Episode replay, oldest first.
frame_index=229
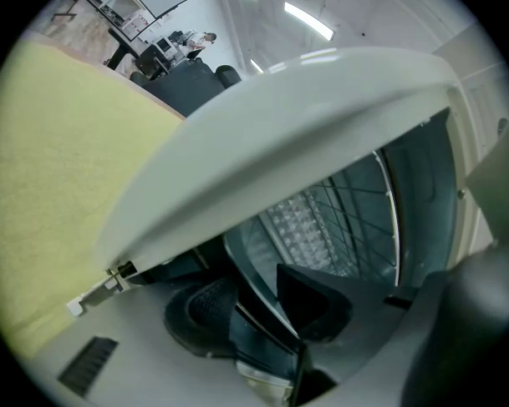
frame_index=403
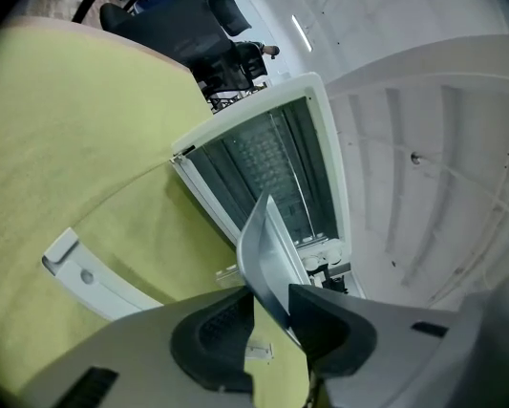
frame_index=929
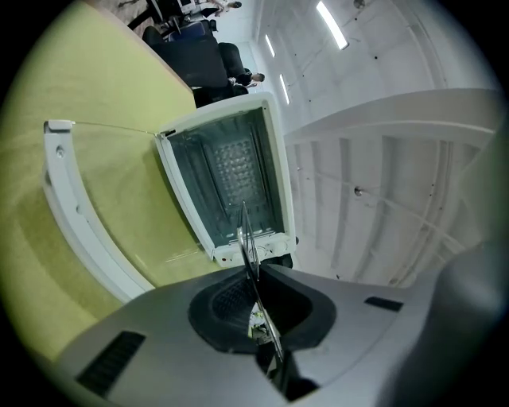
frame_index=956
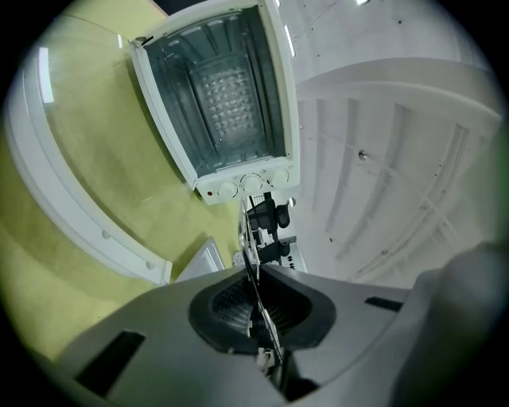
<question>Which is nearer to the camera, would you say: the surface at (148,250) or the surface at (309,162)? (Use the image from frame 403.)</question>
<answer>The surface at (148,250)</answer>
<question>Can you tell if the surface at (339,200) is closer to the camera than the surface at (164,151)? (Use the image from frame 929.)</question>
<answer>No</answer>
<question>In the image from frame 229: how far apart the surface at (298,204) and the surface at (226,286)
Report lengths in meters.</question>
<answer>About 0.241 m</answer>
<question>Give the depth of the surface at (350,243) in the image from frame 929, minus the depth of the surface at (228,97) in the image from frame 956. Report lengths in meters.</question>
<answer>2.906 m</answer>
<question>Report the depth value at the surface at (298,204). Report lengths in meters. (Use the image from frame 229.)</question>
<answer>About 0.278 m</answer>
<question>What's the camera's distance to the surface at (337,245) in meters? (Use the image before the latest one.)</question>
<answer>About 3.978 m</answer>
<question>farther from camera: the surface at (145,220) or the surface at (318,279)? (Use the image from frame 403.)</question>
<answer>The surface at (318,279)</answer>
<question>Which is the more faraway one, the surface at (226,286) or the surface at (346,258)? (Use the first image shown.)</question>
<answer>The surface at (346,258)</answer>
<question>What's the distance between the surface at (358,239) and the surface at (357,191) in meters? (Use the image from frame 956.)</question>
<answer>About 1.518 m</answer>
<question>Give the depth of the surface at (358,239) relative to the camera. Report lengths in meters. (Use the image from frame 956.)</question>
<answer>About 3.018 m</answer>
